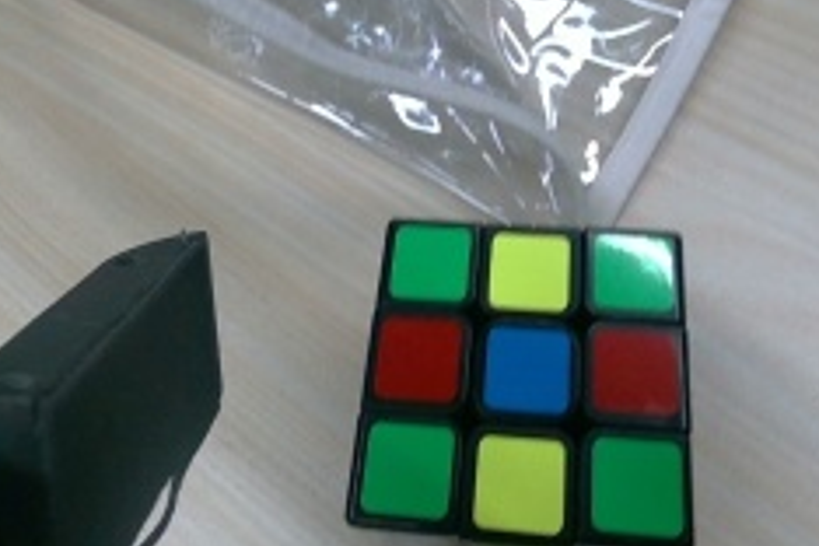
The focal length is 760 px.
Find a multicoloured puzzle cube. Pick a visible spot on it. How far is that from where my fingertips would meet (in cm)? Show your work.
Where the fingertips would meet: at (520, 260), depth ≈ 11.2 cm
Multicoloured puzzle cube: at (519, 442), depth ≈ 12.7 cm
Forward = object depth − fingertip depth = 12.7 − 11.2 = 1.5 cm
Right of the fingertips ≈ 0.1 cm
Down from the fingertips ≈ 3.1 cm
Total distance = √(forward² + right² + down²) = √(1.5² + 0.1² + 3.1²) = 3.4 cm
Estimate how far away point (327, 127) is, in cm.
22.5
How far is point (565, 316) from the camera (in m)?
0.136
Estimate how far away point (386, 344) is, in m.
0.135
